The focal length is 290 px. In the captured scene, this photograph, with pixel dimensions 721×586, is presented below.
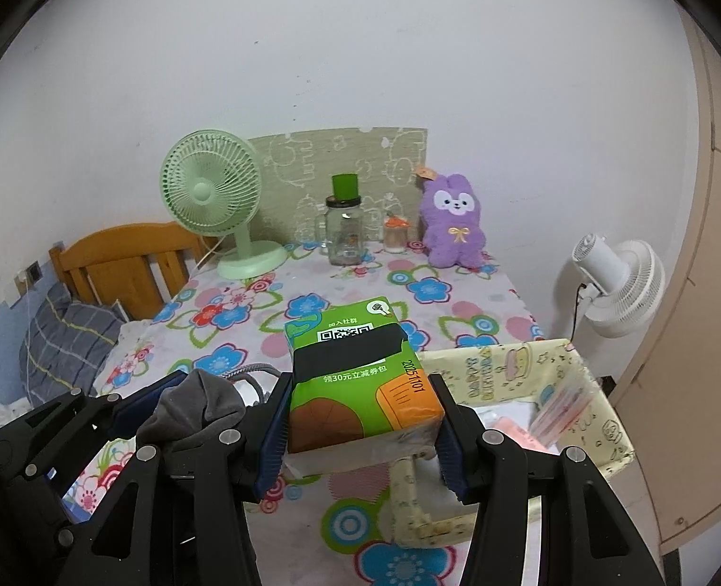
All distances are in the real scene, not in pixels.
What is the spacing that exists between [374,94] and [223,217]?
416mm

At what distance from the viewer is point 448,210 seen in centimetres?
57.2

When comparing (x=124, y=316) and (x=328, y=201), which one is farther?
(x=124, y=316)

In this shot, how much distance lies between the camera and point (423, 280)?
1.799 feet

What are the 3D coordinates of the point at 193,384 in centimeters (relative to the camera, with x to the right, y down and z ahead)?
(-6.6, 3.5, 9.8)

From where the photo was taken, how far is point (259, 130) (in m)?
0.591

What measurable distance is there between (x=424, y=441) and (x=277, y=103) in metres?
0.710

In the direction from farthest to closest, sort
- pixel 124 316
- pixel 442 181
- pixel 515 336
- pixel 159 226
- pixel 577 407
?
pixel 124 316 → pixel 159 226 → pixel 442 181 → pixel 515 336 → pixel 577 407

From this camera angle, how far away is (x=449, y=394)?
9.5cm

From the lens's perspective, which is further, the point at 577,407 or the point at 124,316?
the point at 124,316

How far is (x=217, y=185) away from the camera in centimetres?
44.4

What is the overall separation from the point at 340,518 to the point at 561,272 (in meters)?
0.862

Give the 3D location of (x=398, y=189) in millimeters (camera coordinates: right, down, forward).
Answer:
(90, -246, 660)

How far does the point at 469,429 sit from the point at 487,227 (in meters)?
0.710

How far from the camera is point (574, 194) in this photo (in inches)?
23.86

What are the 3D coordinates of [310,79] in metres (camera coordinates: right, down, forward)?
(-0.111, -0.484, 0.523)

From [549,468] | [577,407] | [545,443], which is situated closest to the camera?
[549,468]

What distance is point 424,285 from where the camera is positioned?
53.3cm

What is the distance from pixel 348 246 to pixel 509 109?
20.07 inches

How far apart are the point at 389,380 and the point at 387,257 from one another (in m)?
0.552

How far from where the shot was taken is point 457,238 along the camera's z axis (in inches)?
22.22

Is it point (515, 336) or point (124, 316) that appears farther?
point (124, 316)

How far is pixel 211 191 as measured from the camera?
1.468 feet
